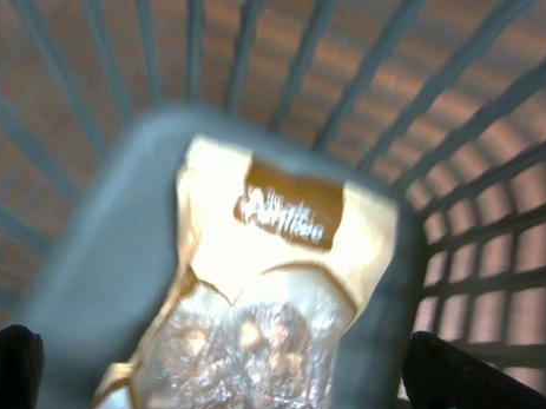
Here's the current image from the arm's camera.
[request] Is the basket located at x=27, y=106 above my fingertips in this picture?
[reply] Yes.
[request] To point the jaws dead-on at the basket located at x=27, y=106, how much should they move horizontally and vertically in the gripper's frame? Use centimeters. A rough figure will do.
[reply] Left: 9 centimeters / up: 4 centimeters.
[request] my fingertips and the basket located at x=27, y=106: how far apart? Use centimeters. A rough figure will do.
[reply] 15 centimeters.
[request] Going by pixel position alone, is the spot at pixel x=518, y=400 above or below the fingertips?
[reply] Below.
